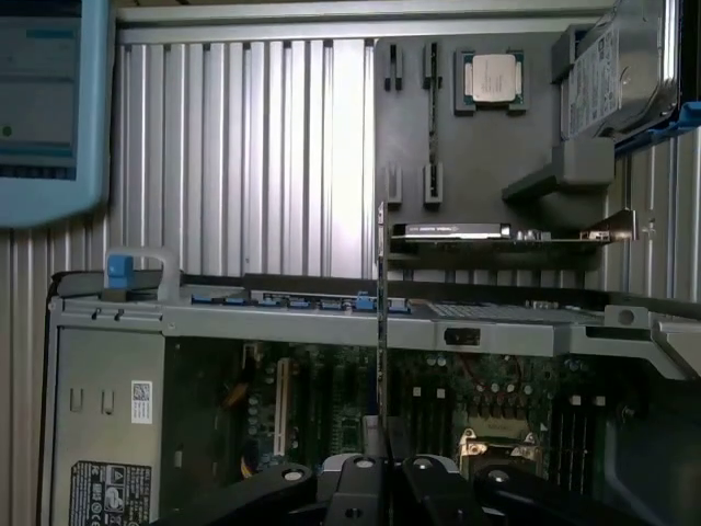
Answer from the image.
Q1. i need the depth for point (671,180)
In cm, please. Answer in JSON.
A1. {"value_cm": 39.2}

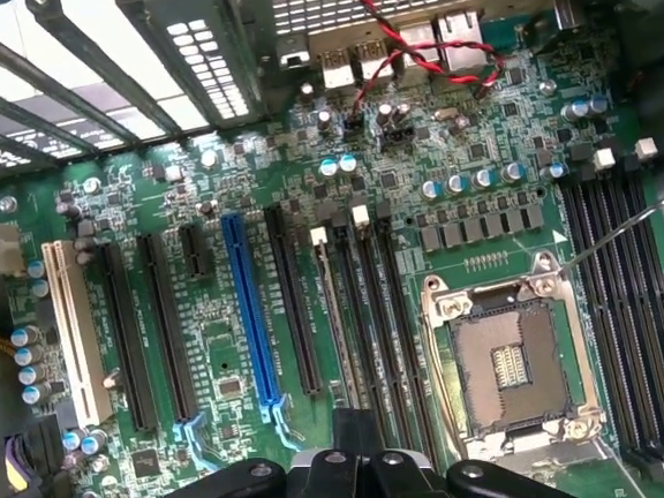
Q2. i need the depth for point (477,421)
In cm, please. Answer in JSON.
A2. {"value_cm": 21.9}

